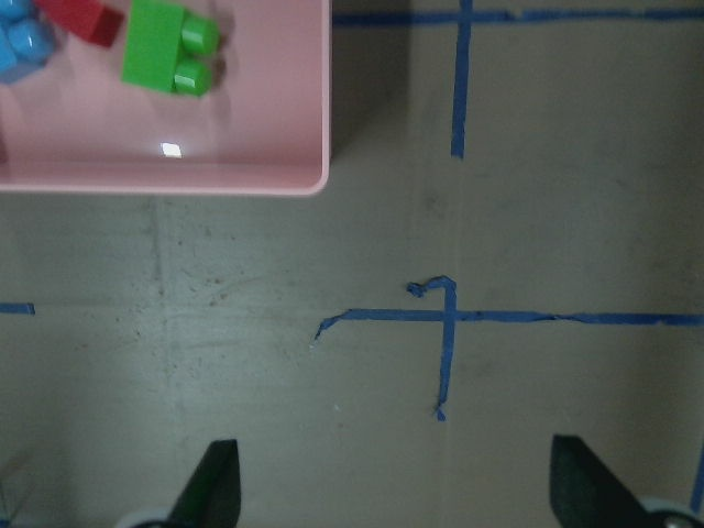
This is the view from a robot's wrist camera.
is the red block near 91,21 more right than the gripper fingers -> no
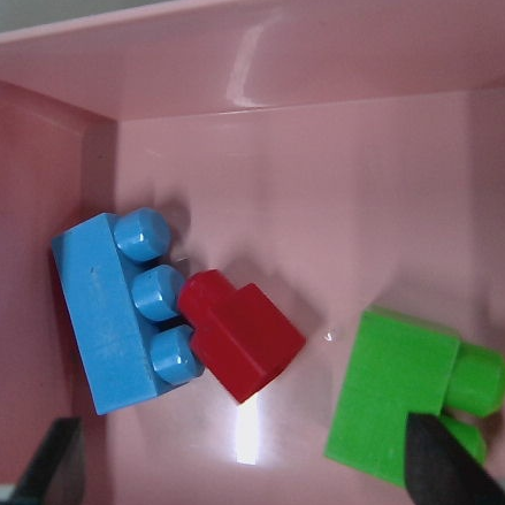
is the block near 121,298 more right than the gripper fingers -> no
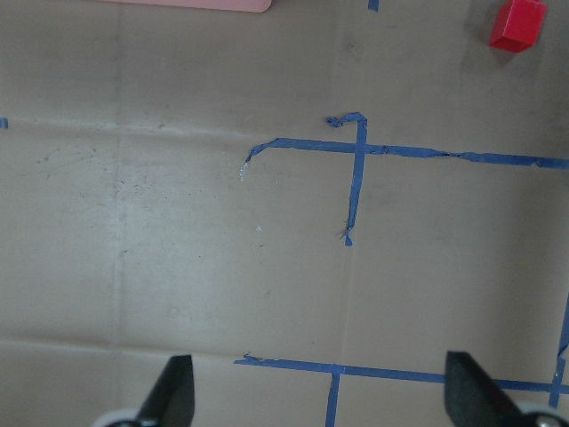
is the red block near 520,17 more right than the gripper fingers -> yes
